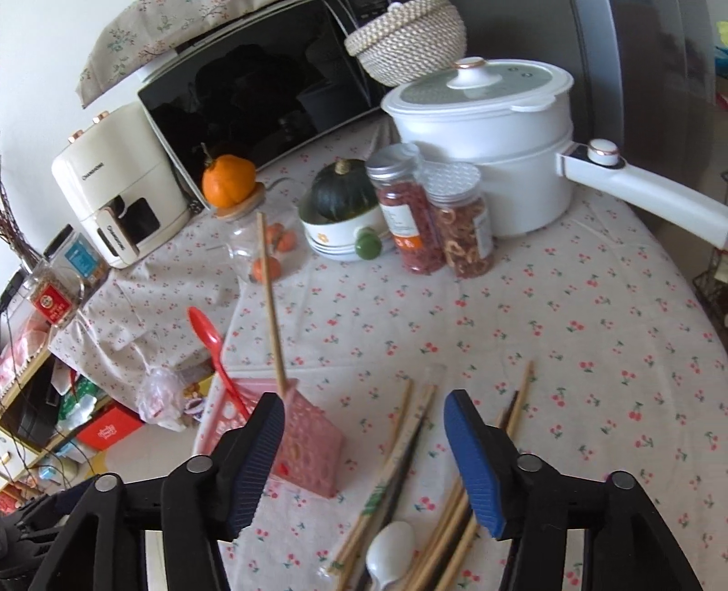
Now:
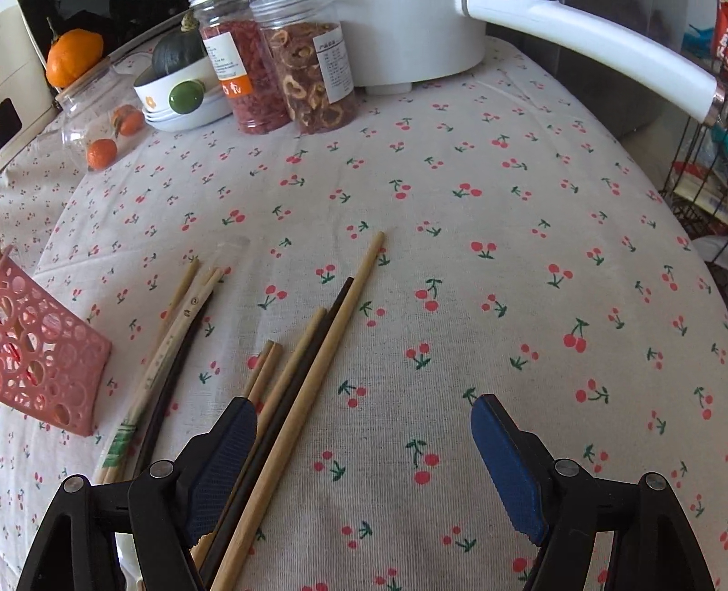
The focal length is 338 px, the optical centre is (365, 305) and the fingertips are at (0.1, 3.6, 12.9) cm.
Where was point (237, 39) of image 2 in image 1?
[412, 210]
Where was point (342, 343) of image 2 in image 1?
[517, 431]
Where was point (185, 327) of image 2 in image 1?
[417, 425]
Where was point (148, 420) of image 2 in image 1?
[393, 483]
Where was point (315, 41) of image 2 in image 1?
[474, 220]
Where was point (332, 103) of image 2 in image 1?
[481, 259]
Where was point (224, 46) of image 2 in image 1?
[402, 214]
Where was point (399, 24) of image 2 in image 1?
[521, 191]
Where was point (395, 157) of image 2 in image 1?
[529, 302]
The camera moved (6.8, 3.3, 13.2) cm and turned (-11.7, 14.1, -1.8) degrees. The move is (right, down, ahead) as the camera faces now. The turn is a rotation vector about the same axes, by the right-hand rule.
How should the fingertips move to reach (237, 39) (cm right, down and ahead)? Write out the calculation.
Match in image 1: (412, 210)
Lens distortion: too large to triangulate
Depth by eye ≈ 17.9 cm
Right of the camera ≈ -9.6 cm
Down from the camera ≈ -19.8 cm
From the fingertips = (right, down, depth) − fingertips = (-9.6, -19.8, 17.9) − (0.1, 3.6, 12.9) = (-9.7, -23.4, 5.0) cm
If I closed now, would that point be between the fingertips? no
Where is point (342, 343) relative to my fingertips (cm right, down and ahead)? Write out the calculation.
Match in image 1: (517, 431)
Lens distortion: too large to triangulate
Depth by eye ≈ 15.3 cm
Right of the camera = (x − centre x) × depth ÷ focal length = (342 − 365) × 15.3 ÷ 338 = -1.0 cm
Down from the camera = (y − centre y) × depth ÷ focal length = (343 − 305) × 15.3 ÷ 338 = 1.7 cm
From the fingertips = (right, down, depth) − fingertips = (-1.0, 1.7, 15.3) − (0.1, 3.6, 12.9) = (-1.1, -1.9, 2.4) cm
If I closed now, would that point be between the fingertips? no
